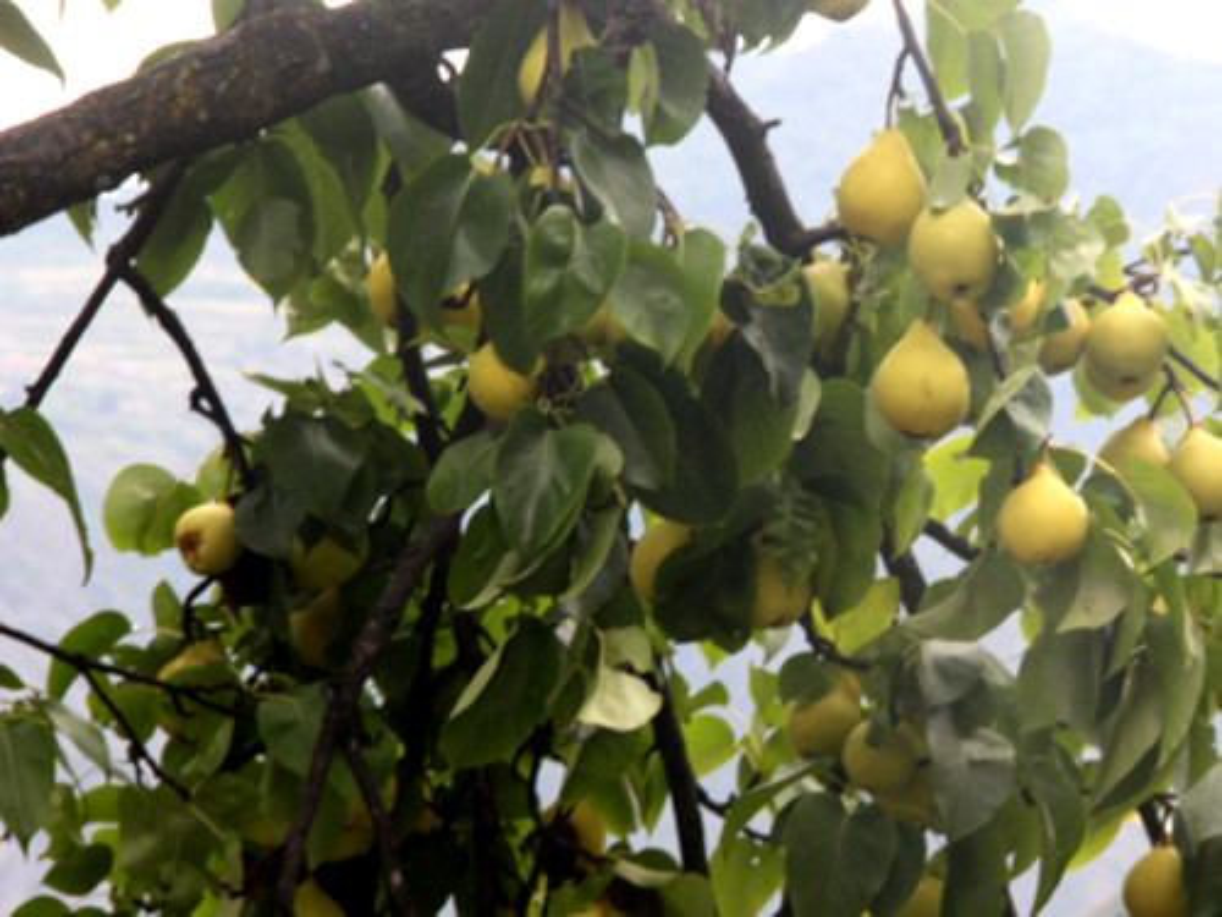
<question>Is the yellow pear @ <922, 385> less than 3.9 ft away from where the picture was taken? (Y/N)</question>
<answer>N.</answer>
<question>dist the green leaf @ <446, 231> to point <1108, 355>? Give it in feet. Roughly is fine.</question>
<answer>About 2 ft.</answer>
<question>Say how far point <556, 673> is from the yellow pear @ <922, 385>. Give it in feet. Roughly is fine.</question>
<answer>I get 1 ft.</answer>
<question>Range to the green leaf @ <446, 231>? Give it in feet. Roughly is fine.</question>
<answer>I'd say 6 ft.</answer>
